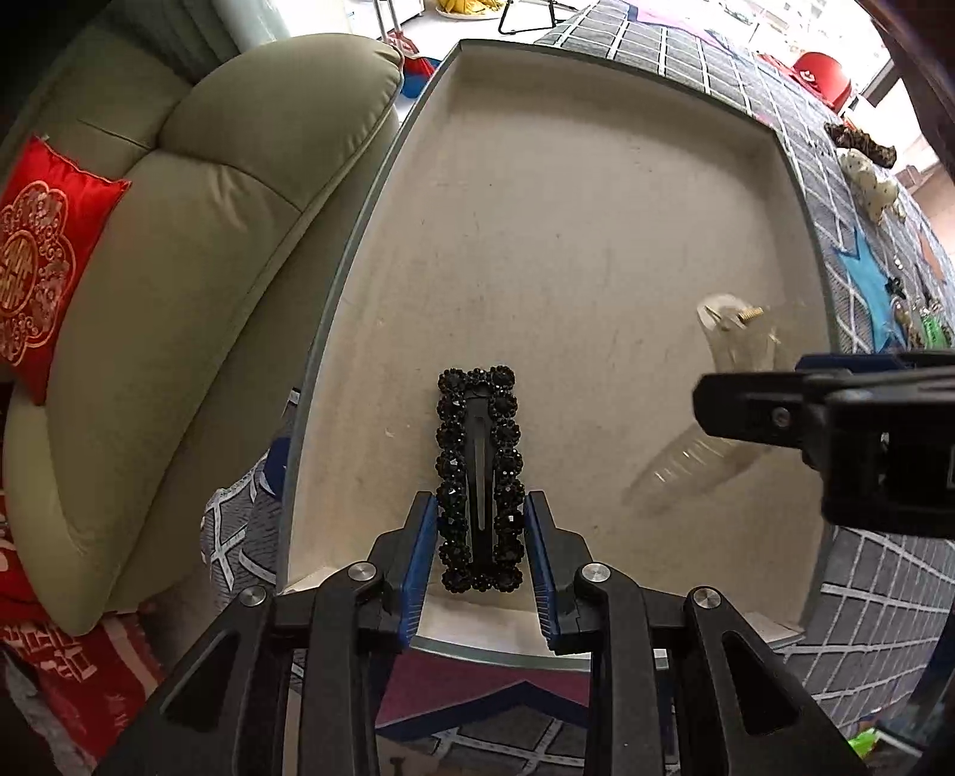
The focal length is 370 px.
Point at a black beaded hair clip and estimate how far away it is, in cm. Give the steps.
Location: (478, 464)
Edge pixels: (475, 368), (484, 590)
Apparent size = sqrt((484 - 475)**2 + (590 - 368)**2) = 222 px
True size ~ 7.9 cm
Distance = focal length * true size / apparent size = 370 * 7.9 / 222 = 13.2 cm
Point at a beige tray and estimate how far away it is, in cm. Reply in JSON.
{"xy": [558, 206], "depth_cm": 14.7}
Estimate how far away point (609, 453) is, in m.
0.132
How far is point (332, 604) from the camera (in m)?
0.064
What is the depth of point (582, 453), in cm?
13.2
